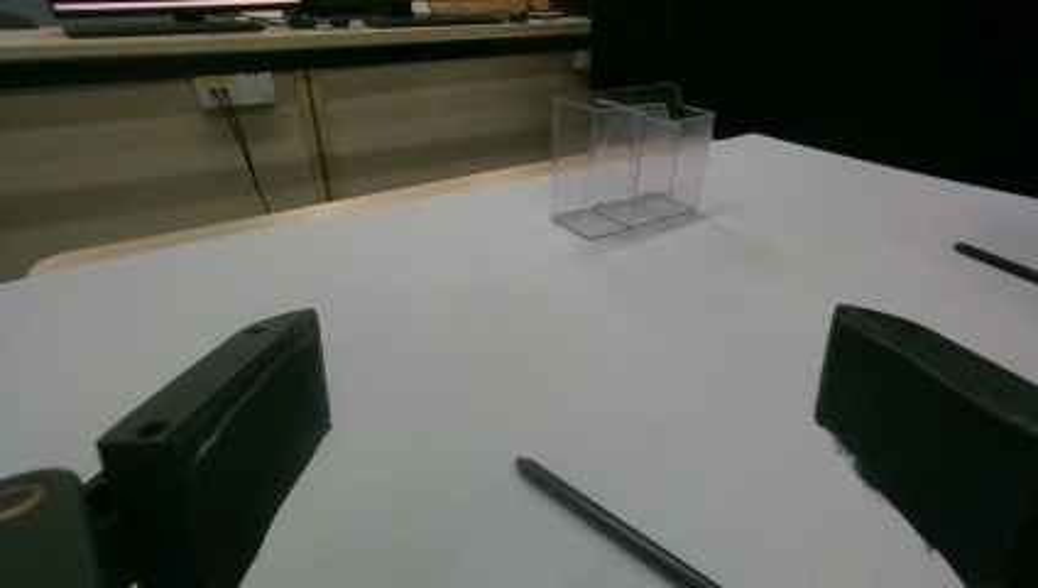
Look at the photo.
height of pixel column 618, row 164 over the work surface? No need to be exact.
Around 6cm.

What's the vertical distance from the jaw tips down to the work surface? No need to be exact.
Around 11cm.

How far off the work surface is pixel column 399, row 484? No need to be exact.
Around 0cm.

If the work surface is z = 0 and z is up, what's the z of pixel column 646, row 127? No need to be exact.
Around 8cm.

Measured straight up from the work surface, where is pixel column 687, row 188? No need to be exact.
Around 3cm.

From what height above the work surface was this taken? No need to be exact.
Around 17cm.

